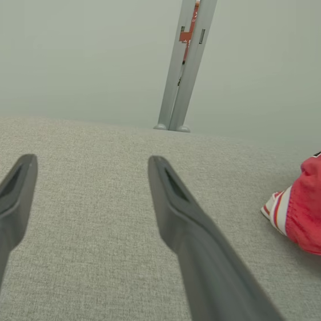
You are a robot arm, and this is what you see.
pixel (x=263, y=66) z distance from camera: 786 mm.
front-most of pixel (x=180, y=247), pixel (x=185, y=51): Pixel (x=180, y=247).
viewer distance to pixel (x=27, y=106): 720 mm.
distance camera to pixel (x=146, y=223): 276 mm.
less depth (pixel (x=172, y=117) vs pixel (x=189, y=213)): Pixel (x=189, y=213).
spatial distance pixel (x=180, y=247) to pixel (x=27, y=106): 758 mm.
